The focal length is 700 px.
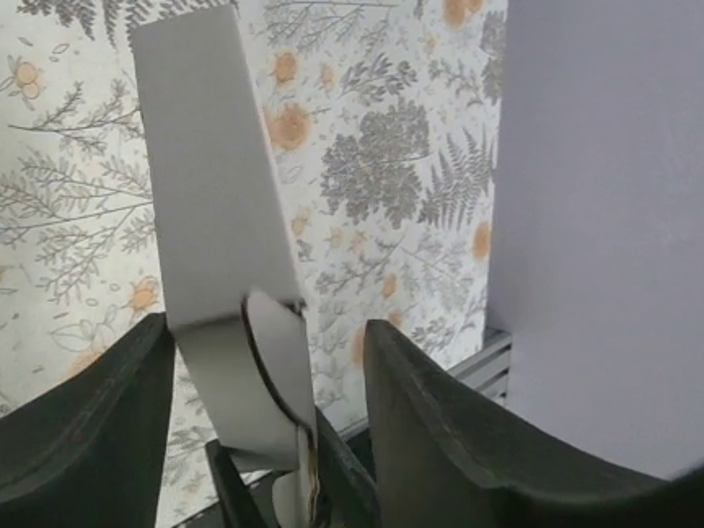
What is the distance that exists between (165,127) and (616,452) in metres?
0.77

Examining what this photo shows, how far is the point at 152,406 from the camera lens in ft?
0.38

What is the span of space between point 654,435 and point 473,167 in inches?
13.74

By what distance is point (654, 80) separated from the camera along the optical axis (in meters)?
0.70

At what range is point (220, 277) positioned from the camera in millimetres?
132

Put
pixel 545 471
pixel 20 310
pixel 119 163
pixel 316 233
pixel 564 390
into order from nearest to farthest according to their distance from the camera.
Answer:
pixel 545 471
pixel 20 310
pixel 119 163
pixel 316 233
pixel 564 390

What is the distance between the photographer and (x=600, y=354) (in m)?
0.79

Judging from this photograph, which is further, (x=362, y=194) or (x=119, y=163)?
(x=362, y=194)

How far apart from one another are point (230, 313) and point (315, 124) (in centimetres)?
36.8

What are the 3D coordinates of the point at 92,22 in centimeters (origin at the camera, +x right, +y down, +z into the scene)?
(-12.6, -11.8, 32.5)

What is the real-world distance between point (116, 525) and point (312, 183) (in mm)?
410

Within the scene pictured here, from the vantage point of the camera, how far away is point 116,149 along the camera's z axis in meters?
0.35

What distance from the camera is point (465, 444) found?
0.08 m

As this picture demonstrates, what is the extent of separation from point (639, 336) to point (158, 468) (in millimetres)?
722

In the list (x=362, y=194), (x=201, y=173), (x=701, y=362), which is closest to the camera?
(x=201, y=173)

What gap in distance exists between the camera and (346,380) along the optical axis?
56.7 cm

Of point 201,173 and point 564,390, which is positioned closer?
point 201,173

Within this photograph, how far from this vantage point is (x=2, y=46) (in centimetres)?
29.1

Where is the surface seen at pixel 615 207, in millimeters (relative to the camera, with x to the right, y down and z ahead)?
(268, -59, 746)

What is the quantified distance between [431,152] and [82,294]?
14.23 inches

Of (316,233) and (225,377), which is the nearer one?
(225,377)

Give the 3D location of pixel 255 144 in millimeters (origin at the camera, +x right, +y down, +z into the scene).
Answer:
(-21, -25, 147)

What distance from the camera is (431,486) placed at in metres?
0.08
